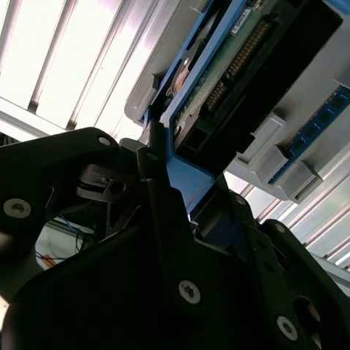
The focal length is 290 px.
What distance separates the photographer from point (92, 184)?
102 millimetres

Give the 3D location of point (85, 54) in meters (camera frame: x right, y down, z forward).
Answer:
(-0.079, -0.106, 0.246)

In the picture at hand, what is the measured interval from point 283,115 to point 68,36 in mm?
204

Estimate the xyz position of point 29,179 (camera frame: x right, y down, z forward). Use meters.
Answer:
(-0.038, 0.001, 0.073)

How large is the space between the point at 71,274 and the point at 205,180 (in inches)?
3.03

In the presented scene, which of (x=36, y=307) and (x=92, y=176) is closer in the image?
(x=36, y=307)

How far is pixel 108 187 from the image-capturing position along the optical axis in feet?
0.346

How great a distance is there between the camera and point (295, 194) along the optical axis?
0.975 ft

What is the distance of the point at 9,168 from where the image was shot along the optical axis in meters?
0.074

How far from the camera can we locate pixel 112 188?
0.106 m

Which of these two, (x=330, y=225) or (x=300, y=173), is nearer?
(x=300, y=173)

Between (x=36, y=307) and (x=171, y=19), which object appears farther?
(x=171, y=19)

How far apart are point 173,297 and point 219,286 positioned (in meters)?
0.020

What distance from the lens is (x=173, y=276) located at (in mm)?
65

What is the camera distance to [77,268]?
0.208 feet

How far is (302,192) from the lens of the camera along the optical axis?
11.68 inches

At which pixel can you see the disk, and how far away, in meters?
(238,62), 0.107 meters

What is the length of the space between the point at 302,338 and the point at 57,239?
4.532 feet
